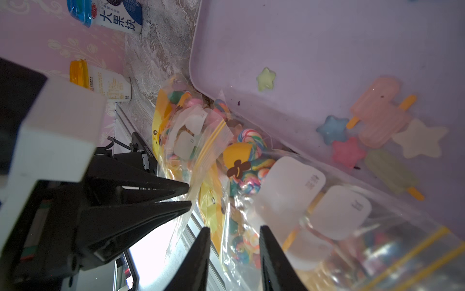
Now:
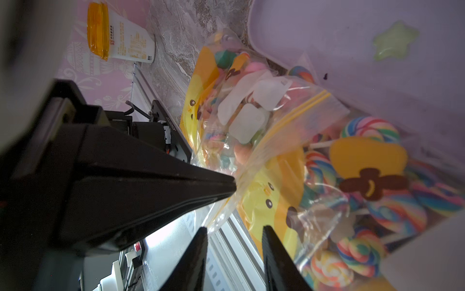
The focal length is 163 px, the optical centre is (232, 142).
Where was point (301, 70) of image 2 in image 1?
[219, 102]
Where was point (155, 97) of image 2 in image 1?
[134, 130]
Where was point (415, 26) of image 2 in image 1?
[272, 70]
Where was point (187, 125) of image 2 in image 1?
[155, 150]
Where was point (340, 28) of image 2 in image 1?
[240, 71]
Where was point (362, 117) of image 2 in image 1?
[244, 130]
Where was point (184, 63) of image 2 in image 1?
[154, 100]
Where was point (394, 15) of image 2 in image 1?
[263, 63]
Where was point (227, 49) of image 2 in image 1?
[175, 91]
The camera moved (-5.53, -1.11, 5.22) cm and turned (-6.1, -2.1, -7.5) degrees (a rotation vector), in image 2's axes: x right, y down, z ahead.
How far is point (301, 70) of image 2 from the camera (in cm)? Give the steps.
Match in image 1: (219, 102)
Lens distortion: small
With the camera's turn undone = (219, 102) rotated by (6.1, 2.1, 7.5) degrees = (231, 82)
Shift in x = 231 − 301 = -70 px
Pixels from centre = 231 − 232 = -1 px
Depth = (focal length × move right − pixels from centre × move ahead) / shift = (163 × (-5.53) − (-1) × 5.22) / (-70) = (-901.39 − (-5.22)) / (-70) = -896.17 / (-70) = 12.8 cm
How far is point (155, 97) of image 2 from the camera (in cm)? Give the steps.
Match in image 1: (134, 130)
Lens distortion: small
With the camera's turn undone = (134, 130) rotated by (6.1, 2.1, 7.5) degrees = (144, 100)
Shift in x = 144 − 155 = -11 px
Pixels from centre = 144 − 232 = -88 px
Depth = (focal length × move right − pixels from centre × move ahead) / shift = (163 × (-5.53) − (-88) × 5.22) / (-11) = (-901.39 − (-459.36)) / (-11) = -442.03 / (-11) = 40.2 cm
